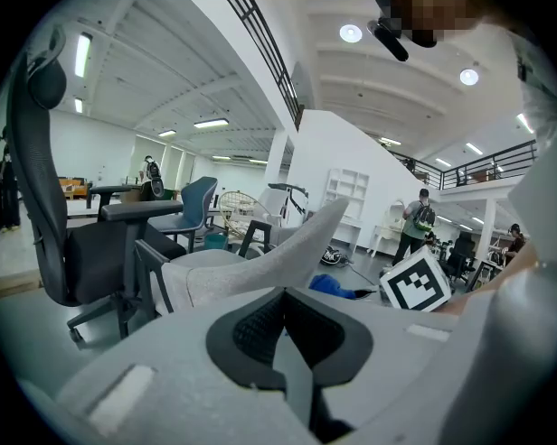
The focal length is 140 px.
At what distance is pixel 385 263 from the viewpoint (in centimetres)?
244.9

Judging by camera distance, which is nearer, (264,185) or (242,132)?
(264,185)

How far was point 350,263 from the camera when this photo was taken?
2.12 meters

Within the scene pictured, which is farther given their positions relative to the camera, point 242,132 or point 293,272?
point 242,132

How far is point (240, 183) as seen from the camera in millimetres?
5575

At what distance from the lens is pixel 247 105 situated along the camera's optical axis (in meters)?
2.27

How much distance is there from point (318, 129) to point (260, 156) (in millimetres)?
2541

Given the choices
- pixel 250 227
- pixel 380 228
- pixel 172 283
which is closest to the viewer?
pixel 172 283

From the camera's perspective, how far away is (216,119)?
2517 millimetres

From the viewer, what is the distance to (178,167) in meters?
5.12

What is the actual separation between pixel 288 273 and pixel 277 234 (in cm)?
40.1

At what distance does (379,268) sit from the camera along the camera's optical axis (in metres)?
2.08

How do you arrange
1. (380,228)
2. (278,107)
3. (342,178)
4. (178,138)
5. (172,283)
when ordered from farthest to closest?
(178,138) > (342,178) > (380,228) > (278,107) > (172,283)

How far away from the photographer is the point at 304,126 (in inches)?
133.94

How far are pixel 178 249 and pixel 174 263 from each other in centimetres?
7.8

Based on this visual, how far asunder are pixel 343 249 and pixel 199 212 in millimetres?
2927

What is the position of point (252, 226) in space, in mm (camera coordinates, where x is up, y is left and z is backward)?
(-17, 122, -639)

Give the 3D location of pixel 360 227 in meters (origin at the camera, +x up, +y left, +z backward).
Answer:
(-0.116, -1.755, -2.673)

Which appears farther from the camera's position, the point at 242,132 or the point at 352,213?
the point at 242,132

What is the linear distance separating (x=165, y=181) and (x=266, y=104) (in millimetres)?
5354

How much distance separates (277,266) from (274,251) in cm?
2.1

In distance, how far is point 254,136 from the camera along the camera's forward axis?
11.379 ft

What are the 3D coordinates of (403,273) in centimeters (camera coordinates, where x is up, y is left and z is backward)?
(-6.0, -14.4, -11.9)
